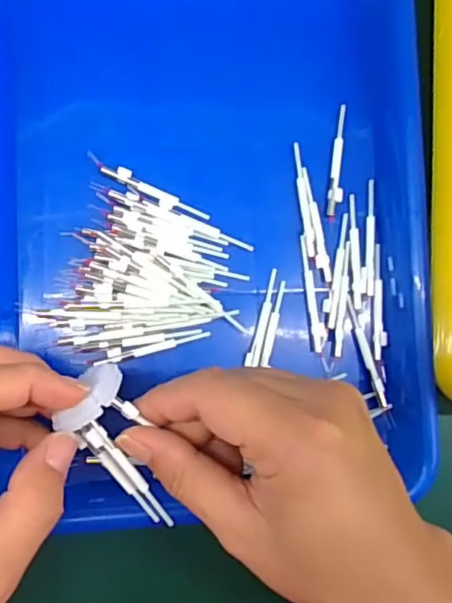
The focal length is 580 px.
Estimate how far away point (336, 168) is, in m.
0.346
